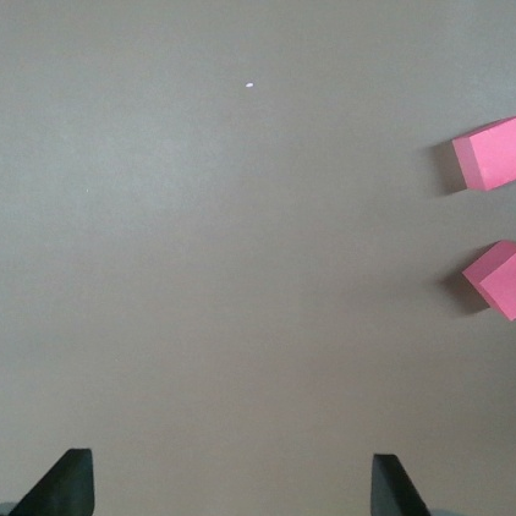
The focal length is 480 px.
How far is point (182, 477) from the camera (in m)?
0.676
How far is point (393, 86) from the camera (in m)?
0.529
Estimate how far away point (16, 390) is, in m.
0.660
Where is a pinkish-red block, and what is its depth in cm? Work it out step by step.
Location: (499, 153)
Opposite edges: (489, 125), (508, 181)
Size in the image = sqrt((508 - 489)^2 + (181 - 125)^2) = 59 px
Actual size ≈ 6.0 cm
Depth = focal length * actual size / size in the image = 480 * 6.0 / 59 = 48.8 cm
